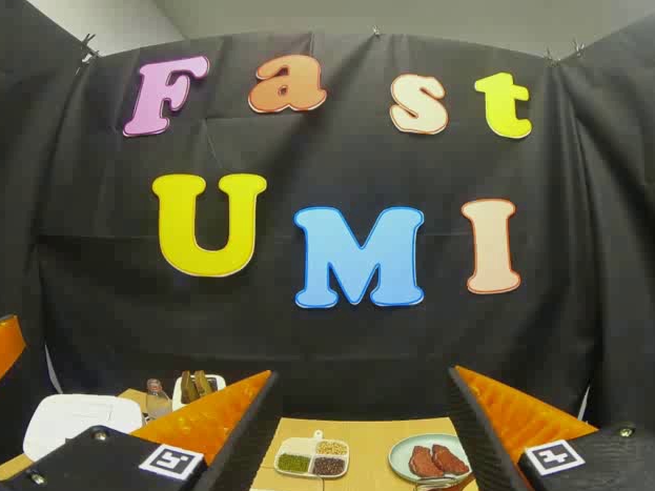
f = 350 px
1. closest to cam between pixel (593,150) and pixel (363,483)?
pixel (363,483)
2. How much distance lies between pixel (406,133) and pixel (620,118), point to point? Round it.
74 cm
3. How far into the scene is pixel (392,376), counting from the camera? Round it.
88 cm
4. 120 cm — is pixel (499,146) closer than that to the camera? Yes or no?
yes
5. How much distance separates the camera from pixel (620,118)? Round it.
71 cm
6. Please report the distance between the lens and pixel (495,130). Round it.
95 cm
